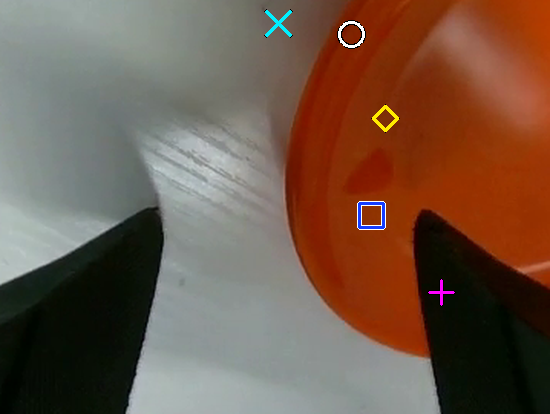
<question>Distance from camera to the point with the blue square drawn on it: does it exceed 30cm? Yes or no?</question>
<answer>no</answer>
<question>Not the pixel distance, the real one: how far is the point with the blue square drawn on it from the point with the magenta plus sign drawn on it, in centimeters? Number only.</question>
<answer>4.3</answer>
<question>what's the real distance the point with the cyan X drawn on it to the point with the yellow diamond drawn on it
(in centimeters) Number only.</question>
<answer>3.4</answer>
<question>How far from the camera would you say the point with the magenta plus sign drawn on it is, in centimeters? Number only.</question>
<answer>11.6</answer>
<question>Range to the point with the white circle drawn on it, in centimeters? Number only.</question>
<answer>12.4</answer>
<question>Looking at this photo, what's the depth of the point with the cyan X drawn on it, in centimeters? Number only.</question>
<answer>12.5</answer>
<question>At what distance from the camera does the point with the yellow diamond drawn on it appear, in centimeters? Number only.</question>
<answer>13.9</answer>
